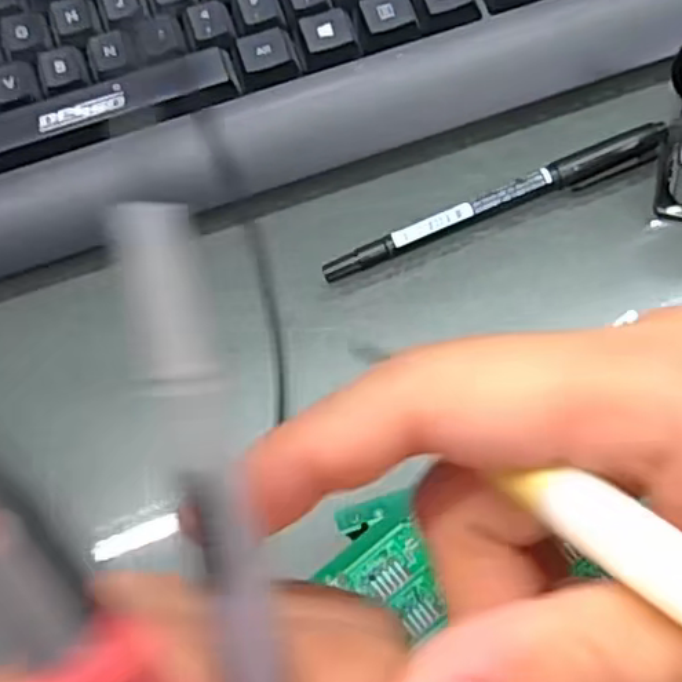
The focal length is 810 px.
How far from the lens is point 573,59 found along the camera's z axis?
1.021 feet

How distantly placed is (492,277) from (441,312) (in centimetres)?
2.4

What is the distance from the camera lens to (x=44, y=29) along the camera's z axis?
1.041 ft

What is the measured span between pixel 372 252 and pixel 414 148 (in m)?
0.050

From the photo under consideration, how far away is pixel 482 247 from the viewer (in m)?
0.303

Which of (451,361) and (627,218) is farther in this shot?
(627,218)

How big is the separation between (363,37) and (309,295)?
0.100 m

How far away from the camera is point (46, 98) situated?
0.312m

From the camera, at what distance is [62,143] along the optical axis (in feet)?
1.002

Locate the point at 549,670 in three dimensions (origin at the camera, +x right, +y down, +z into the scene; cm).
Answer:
(2.7, 4.2, 9.9)

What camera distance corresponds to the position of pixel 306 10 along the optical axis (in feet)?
1.028

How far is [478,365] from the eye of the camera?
0.117 meters

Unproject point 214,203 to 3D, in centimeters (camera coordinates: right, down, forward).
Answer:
(-4.5, -5.0, 30.5)

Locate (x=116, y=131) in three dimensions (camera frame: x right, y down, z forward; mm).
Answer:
(-80, -75, 305)

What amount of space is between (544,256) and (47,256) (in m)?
0.184

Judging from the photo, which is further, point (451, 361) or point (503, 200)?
point (503, 200)

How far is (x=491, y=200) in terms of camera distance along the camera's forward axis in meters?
0.300

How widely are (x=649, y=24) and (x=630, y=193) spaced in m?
0.068

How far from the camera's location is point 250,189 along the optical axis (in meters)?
0.308

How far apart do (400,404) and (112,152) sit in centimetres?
21.9
